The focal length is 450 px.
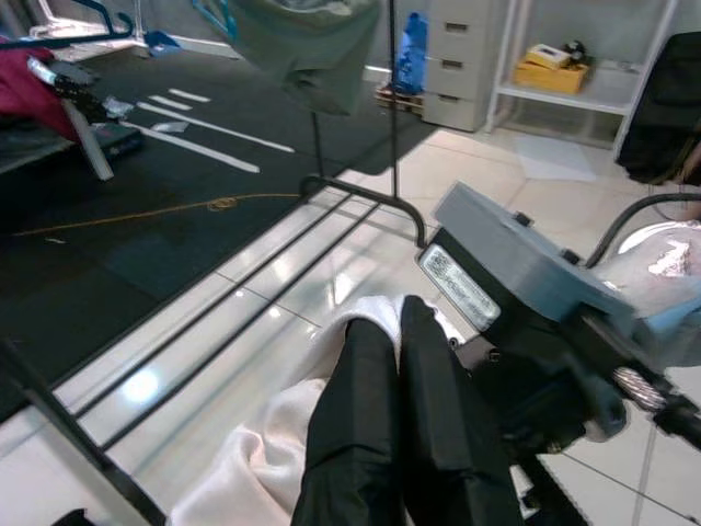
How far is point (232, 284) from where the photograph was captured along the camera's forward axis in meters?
1.232

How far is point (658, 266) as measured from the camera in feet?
0.692

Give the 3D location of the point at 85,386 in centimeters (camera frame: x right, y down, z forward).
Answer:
(-60.1, 27.8, 98.1)

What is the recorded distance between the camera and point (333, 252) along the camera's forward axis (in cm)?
136.7

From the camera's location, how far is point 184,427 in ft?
3.056

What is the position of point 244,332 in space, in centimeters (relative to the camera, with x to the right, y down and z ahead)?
(-27.8, 18.0, 112.2)

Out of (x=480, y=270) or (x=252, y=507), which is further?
(x=480, y=270)

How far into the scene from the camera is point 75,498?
2.709 ft

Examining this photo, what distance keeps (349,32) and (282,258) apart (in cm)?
65.9

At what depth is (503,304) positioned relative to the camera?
0.141 meters

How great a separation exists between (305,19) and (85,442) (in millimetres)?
879

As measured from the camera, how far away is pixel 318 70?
37.12 inches

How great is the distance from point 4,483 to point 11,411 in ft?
0.529

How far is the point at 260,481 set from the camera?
0.119m

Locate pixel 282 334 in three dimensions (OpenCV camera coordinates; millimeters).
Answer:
(-183, 185, 1120)

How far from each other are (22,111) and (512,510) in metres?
1.653

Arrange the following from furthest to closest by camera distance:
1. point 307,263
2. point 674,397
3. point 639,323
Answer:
point 307,263
point 639,323
point 674,397

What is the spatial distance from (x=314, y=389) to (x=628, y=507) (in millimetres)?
989

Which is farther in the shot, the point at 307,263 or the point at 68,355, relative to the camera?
the point at 307,263

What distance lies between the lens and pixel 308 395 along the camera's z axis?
0.107 meters

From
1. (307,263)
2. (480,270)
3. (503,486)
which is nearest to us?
(503,486)

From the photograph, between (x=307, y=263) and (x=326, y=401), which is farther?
(x=307, y=263)

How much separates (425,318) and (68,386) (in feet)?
3.739
